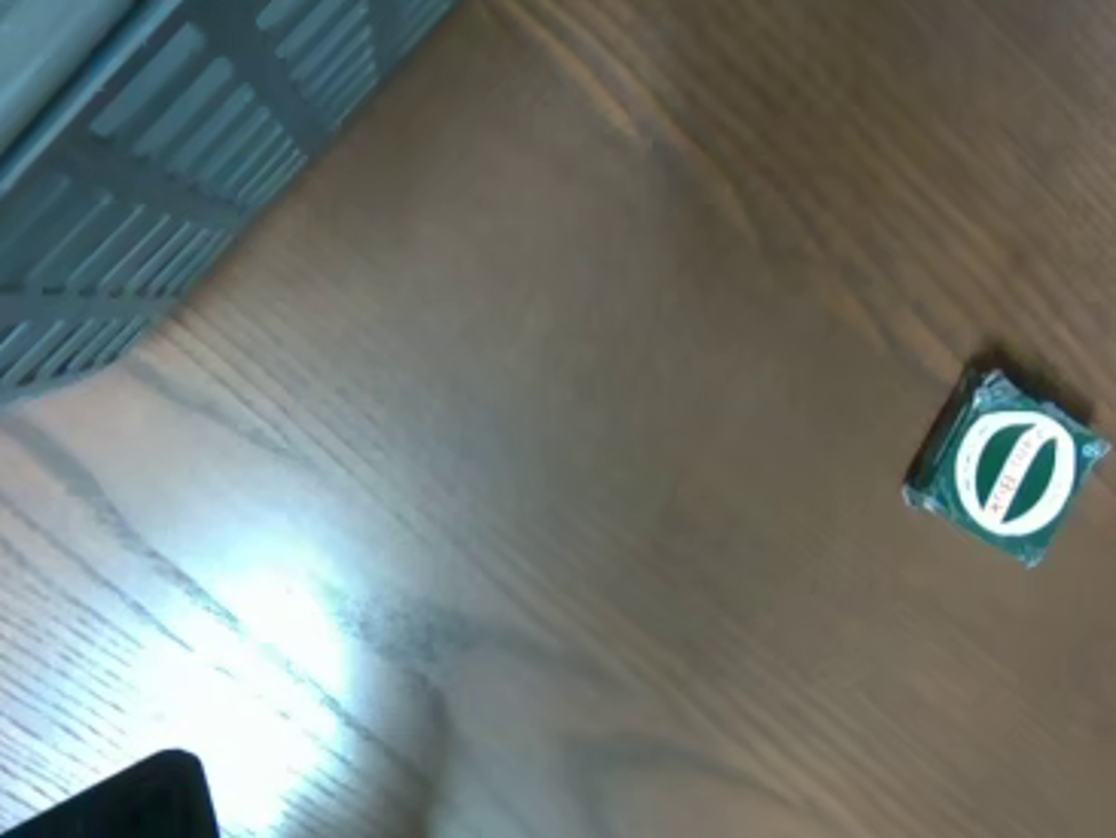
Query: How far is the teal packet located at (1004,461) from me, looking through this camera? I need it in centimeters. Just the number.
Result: 41.2
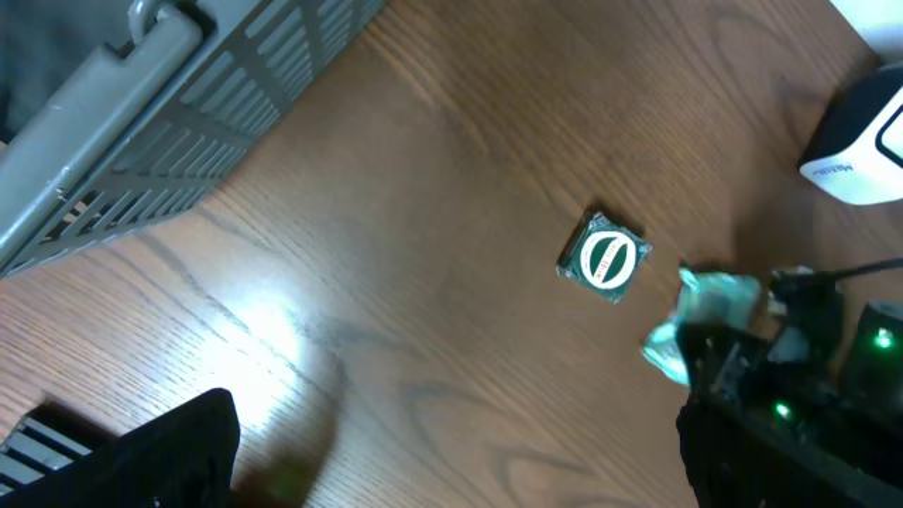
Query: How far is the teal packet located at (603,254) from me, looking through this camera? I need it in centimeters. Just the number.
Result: 41.2
